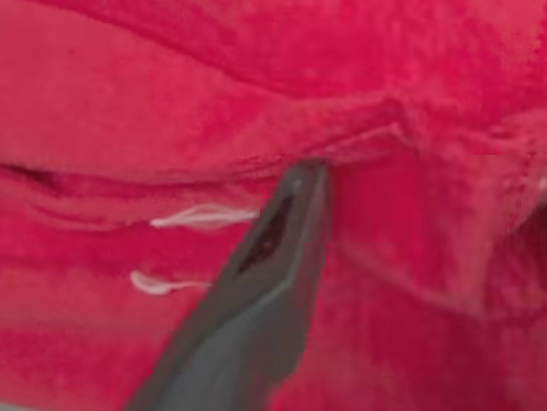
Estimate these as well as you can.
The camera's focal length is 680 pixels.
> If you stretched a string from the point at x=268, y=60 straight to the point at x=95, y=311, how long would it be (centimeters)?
6.0 cm
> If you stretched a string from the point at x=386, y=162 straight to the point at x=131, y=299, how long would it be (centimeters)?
5.6 cm
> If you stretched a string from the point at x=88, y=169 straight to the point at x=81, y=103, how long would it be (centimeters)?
1.2 cm
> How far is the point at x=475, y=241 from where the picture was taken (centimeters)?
10.0 cm
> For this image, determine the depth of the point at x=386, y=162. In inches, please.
4.3 in
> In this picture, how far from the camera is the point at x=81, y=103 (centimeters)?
12.9 cm
